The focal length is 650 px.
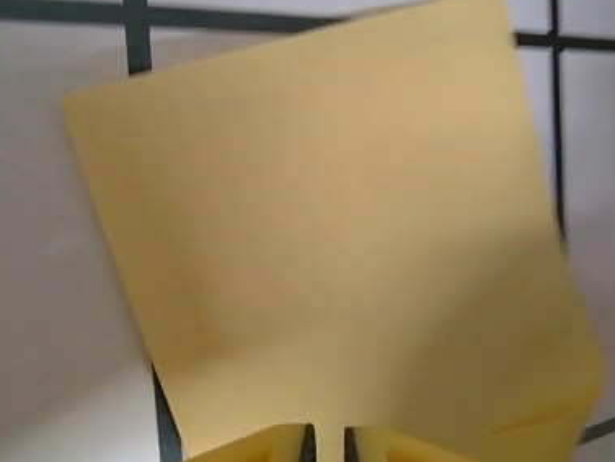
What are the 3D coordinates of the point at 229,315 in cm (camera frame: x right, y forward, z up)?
(-1.4, 11.7, -1.5)

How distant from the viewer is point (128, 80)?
105 mm

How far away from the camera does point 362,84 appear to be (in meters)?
0.127

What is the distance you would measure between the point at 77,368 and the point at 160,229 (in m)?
0.026

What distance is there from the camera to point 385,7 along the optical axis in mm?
128

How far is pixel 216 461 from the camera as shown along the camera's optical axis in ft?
0.259

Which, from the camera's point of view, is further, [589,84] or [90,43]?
[589,84]

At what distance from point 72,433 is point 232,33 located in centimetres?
7.2

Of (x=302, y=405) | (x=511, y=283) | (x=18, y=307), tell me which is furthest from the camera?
(x=511, y=283)

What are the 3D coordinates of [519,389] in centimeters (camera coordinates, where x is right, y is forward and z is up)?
(5.1, 15.3, -3.8)

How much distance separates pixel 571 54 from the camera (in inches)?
6.10

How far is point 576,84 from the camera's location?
0.513 feet

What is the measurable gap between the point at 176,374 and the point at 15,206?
0.126 feet

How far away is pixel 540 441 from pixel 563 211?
57 mm

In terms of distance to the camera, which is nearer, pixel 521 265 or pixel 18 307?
pixel 18 307

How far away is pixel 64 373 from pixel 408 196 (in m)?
0.073

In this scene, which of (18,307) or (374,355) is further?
(374,355)

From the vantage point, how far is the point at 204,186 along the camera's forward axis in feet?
0.370

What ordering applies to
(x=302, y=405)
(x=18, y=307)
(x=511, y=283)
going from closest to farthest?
1. (x=18, y=307)
2. (x=302, y=405)
3. (x=511, y=283)

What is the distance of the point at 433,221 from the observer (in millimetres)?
137

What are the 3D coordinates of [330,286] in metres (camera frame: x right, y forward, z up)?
(0.004, 0.126, -0.011)

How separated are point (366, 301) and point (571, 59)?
8.1 centimetres

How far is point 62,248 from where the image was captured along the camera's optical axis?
10.2 cm
